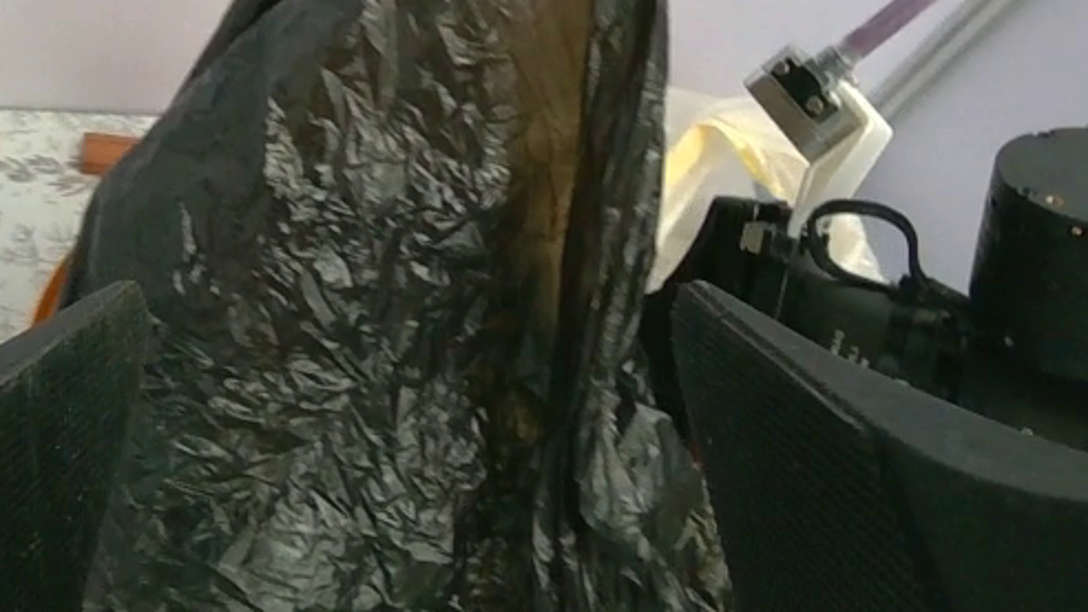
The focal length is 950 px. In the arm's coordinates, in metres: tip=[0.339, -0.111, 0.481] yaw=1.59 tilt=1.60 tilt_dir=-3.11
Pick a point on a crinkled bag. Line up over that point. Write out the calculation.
Crinkled bag: pixel (414, 252)
Going straight down, the gripper lands at: (236, 573)
Gap right in the picture ≈ 0.021 m
Gap up in the picture ≈ 0.057 m
Picture right, in the arm's axes = (cos(yaw), sin(yaw)) = (cos(1.59), sin(1.59)) = (-0.019, 1.000)
Picture up, in the arm's axes = (-sin(yaw), cos(yaw)) = (-1.000, -0.019)
Move = gap right * picture right + gap up * picture up = 0.021 * (-0.019, 1.000) + 0.057 * (-1.000, -0.019) = (-0.057, 0.020) m
Goal = tip + move = (0.339, -0.111) + (-0.057, 0.020) = (0.282, -0.091) m
Distance to move = sqrt((-0.057)^2 + 0.020^2) = 0.060 m
Lined up before moving (within 0.02 m)? 0.060 >= 0.02, so no
